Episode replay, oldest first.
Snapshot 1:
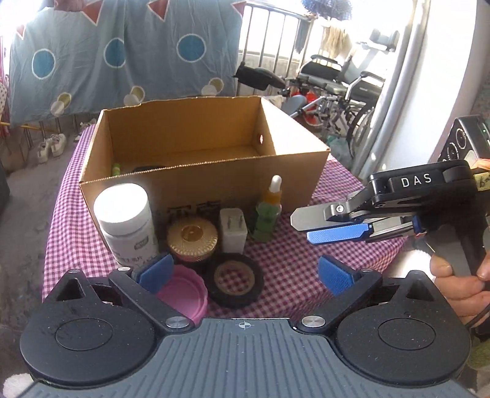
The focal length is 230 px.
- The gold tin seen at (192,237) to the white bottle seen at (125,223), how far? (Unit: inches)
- 3 inches
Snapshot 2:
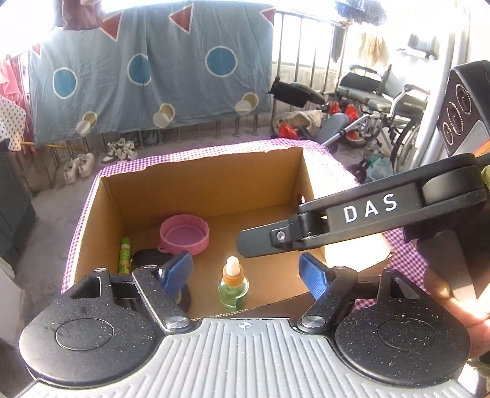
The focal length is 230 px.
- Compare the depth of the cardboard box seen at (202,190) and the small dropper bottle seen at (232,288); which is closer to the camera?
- the small dropper bottle
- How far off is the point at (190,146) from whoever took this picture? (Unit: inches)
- 57 inches
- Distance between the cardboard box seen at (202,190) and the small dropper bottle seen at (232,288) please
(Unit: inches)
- 6 inches
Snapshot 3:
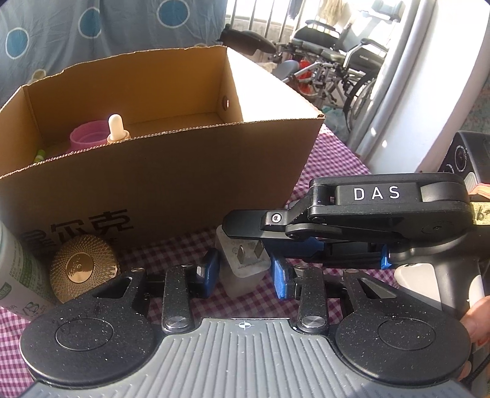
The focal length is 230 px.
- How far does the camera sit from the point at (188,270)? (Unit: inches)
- 4 inches
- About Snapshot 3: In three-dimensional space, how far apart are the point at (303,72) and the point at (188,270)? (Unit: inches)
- 40 inches
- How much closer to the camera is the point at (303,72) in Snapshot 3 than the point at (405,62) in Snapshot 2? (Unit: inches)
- 5 inches
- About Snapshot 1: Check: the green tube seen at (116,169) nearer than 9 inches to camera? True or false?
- false
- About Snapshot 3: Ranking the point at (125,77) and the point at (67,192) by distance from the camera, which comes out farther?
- the point at (125,77)
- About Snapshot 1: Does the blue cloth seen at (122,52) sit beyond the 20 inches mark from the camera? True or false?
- true
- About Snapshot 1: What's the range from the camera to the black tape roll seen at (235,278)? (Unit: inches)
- 9 inches
